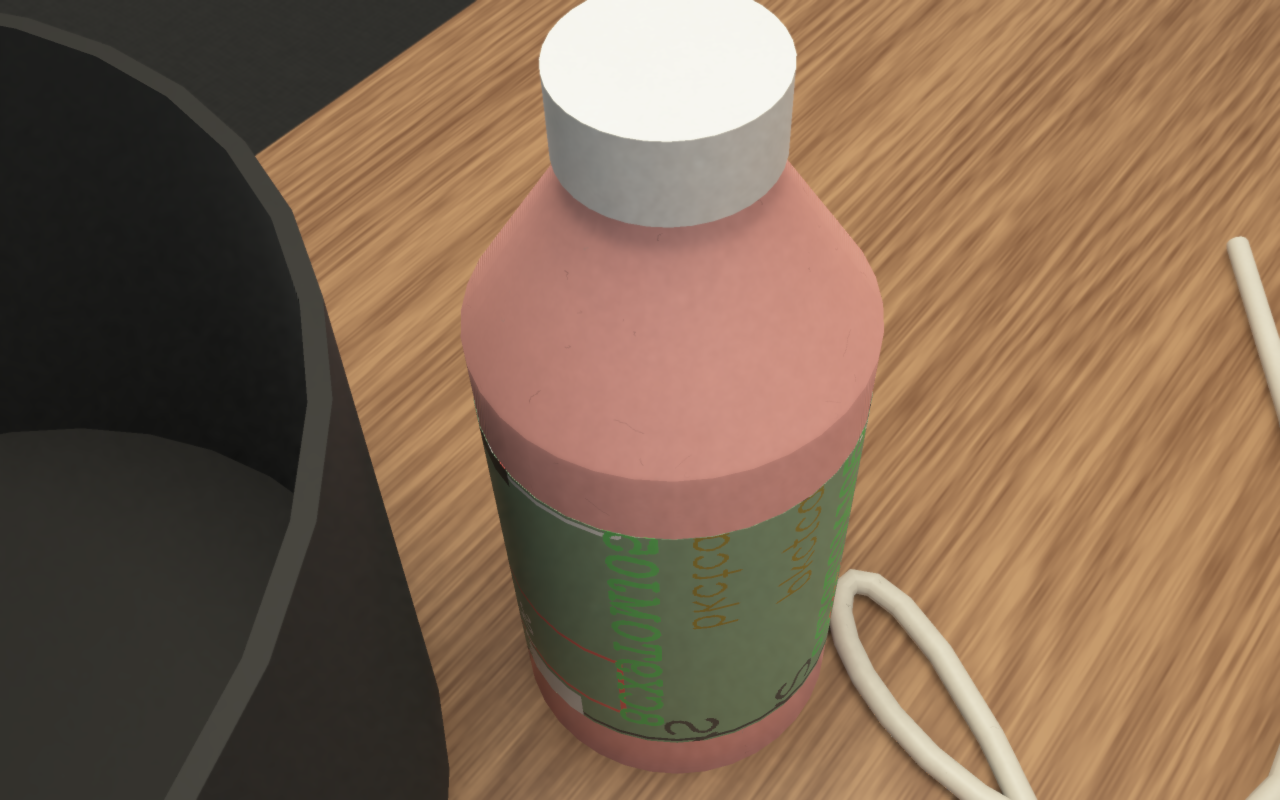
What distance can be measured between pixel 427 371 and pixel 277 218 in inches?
5.25

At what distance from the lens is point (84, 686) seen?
0.250 metres

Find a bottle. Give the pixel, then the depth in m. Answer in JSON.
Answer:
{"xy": [673, 386], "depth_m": 0.157}

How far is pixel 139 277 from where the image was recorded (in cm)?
24.1

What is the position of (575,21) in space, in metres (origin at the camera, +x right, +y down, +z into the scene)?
(-0.008, -0.046, 0.151)

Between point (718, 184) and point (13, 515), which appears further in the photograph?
point (13, 515)

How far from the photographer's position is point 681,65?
0.477ft

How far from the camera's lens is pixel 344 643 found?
0.156 m

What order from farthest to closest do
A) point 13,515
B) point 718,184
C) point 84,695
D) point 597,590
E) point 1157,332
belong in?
point 1157,332, point 13,515, point 84,695, point 597,590, point 718,184

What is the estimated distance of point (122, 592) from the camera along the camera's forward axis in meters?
0.263

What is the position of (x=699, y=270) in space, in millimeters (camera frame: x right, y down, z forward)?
(7, -16, 153)

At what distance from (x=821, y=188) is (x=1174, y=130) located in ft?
0.334

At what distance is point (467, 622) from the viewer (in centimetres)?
26.1

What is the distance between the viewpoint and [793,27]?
383 millimetres

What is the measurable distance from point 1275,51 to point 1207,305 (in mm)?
110

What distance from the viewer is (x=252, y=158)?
179mm

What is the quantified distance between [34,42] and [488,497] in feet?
0.422

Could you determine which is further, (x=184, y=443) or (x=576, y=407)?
(x=184, y=443)
